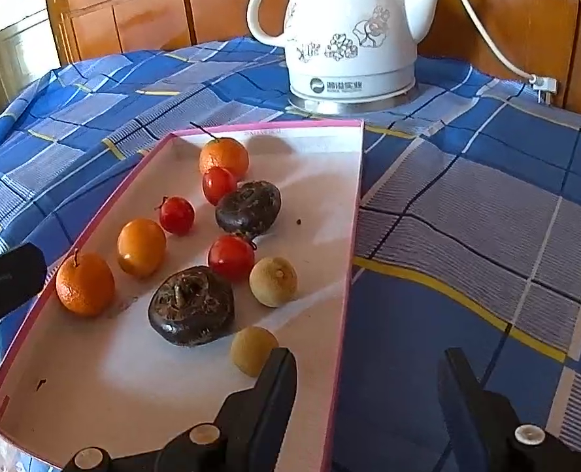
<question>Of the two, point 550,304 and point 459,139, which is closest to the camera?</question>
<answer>point 550,304</answer>
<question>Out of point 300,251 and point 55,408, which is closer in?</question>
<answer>point 55,408</answer>
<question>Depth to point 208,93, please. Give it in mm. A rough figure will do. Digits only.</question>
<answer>489</answer>
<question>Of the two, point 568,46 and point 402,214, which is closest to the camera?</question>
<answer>point 402,214</answer>
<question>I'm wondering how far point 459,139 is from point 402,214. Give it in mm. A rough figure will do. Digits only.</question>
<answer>133</answer>
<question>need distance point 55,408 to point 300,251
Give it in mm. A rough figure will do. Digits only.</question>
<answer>181</answer>
